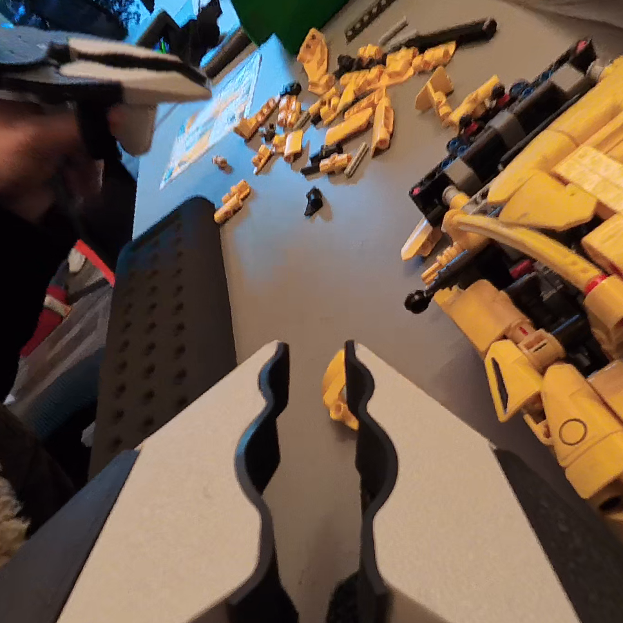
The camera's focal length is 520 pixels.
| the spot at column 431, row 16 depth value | 38.7 cm. |
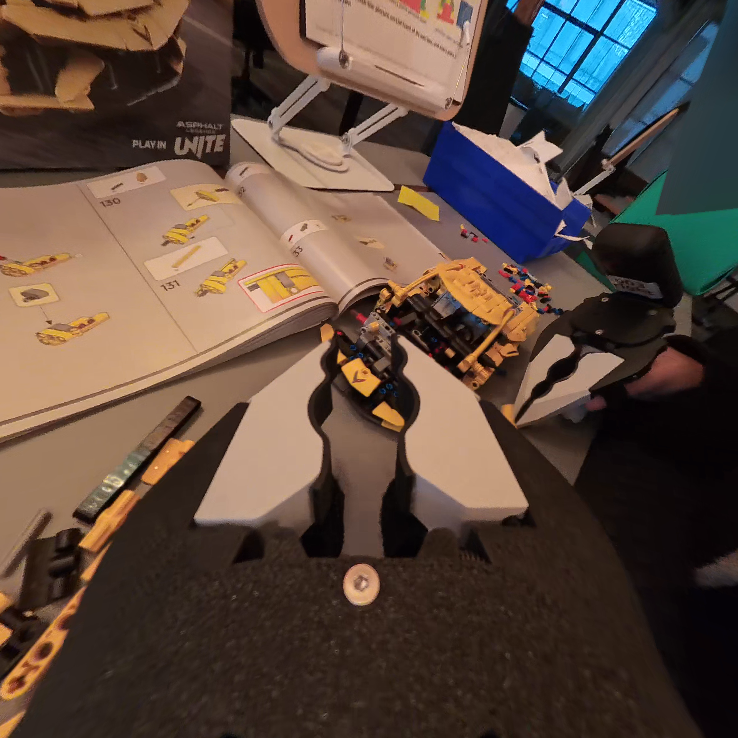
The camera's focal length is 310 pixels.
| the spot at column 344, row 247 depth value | 29.5 cm. |
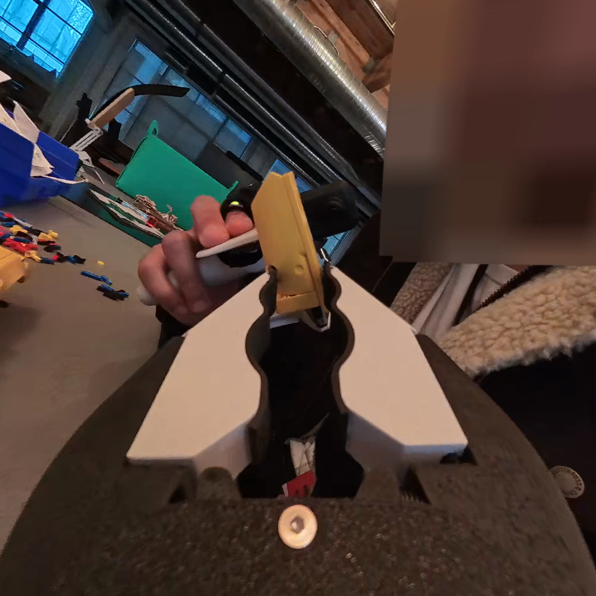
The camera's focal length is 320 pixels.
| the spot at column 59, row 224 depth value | 53.7 cm. |
